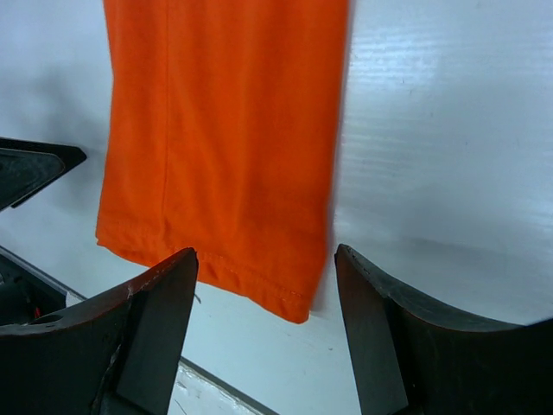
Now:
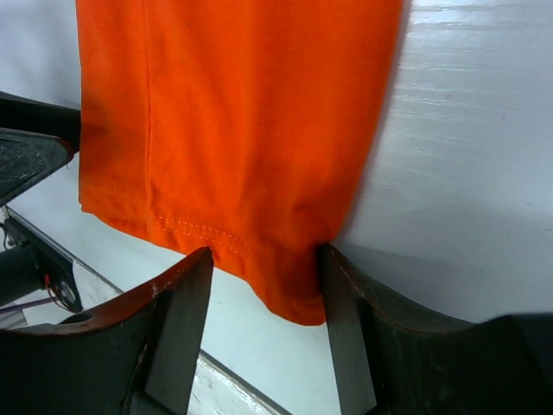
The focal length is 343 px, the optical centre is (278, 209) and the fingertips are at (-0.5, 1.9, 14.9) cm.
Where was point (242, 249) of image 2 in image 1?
[236, 268]
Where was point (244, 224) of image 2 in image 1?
[238, 248]
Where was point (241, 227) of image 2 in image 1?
[236, 251]
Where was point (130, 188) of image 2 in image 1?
[142, 224]
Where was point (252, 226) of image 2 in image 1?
[245, 249]
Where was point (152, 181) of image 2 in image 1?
[165, 219]
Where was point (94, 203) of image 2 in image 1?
[109, 237]
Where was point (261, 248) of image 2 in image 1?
[253, 264]
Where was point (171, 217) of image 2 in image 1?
[179, 246]
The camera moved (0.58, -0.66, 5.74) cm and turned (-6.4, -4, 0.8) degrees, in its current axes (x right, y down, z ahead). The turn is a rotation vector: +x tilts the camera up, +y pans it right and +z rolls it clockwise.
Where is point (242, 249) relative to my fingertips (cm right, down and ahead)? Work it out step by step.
In image 1: (236, 268)
Lens distortion: small
With the camera's turn undone = (236, 268) rotated by (6.4, 4, -0.8) degrees = (261, 229)
Shift in y = 229 - 249 = -20 px
Pixels from centre = 229 - 209 = 20 px
Depth = (focal length · move down - pixels from centre · move ahead) / shift = (343 · (-0.66) - 20 · 5.74) / (-20) = (-226.38 - 114.8) / (-20) = -341.18 / (-20) = 17.1 cm
Right of the camera = (x - centre x) · depth / focal length = (242 - 278) · 17.1 / 343 = -1.8 cm
Down from the camera = (y - centre y) · depth / focal length = (249 - 209) · 17.1 / 343 = 2.0 cm
From the fingertips = (right, down, depth) - fingertips = (-1.8, 2.0, 17.1) - (-0.5, 1.9, 14.9) = (-1.3, 0.1, 2.2) cm
Is that point where the fingertips would close? maybe
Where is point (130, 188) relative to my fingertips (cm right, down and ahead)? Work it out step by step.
In image 1: (142, 224)
Lens distortion: small
With the camera's turn undone = (142, 224) rotated by (6.4, 4, -0.8) degrees = (169, 187)
Shift in x = 169 - 130 = 39 px
Pixels from centre = 169 - 278 = -109 px
Depth = (focal length · move right - pixels from centre · move ahead) / shift = (343 · 0.58 - (-109) · 5.74) / 39 = (198.94 - (-625.66)) / 39 = 824.6 / 39 = 21.1 cm
Right of the camera = (x - centre x) · depth / focal length = (130 - 278) · 21.1 / 343 = -9.1 cm
Down from the camera = (y - centre y) · depth / focal length = (188 - 209) · 21.1 / 343 = -1.3 cm
From the fingertips = (right, down, depth) - fingertips = (-9.1, -1.3, 21.1) - (-0.5, 1.9, 14.9) = (-8.6, -3.2, 6.2) cm
Is that point where the fingertips would close? no
